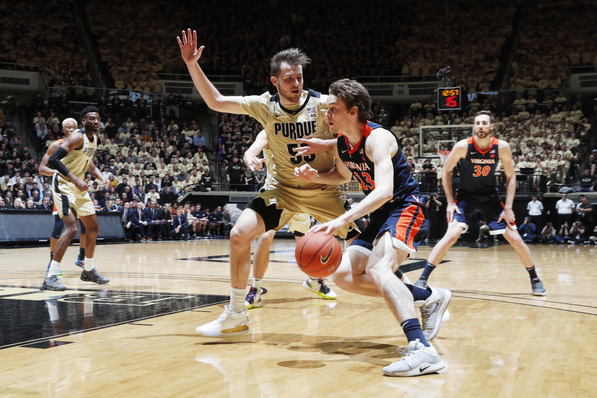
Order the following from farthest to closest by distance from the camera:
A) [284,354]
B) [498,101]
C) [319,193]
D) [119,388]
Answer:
1. [498,101]
2. [319,193]
3. [284,354]
4. [119,388]

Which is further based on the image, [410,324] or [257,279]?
[257,279]

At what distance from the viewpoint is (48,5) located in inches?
958

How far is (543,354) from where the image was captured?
3.52m

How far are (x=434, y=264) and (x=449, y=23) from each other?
22015 mm

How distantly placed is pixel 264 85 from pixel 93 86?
6.96 meters

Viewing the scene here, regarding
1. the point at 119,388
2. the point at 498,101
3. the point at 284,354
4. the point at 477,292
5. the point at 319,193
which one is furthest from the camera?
the point at 498,101

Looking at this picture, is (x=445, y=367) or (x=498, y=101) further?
(x=498, y=101)

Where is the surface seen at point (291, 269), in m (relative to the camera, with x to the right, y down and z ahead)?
(-0.11, 1.06, 8.61)

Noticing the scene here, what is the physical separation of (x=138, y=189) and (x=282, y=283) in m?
11.6

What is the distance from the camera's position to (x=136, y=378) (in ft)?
9.67

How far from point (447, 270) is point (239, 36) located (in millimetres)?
20470

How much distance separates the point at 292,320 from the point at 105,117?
17.7 meters

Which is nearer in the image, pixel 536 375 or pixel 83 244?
pixel 536 375

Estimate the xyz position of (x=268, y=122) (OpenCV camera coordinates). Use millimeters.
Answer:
(-237, -604, 4559)

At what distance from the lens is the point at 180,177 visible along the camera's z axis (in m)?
19.2

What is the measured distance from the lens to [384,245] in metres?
3.47

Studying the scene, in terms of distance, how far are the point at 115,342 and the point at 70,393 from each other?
44.6 inches

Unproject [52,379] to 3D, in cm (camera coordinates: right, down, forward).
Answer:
(-123, 91, 290)

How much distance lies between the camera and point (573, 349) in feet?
11.8

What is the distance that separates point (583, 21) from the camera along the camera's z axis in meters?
23.4

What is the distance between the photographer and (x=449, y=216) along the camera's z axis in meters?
5.87

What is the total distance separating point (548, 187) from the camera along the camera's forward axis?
16766 mm
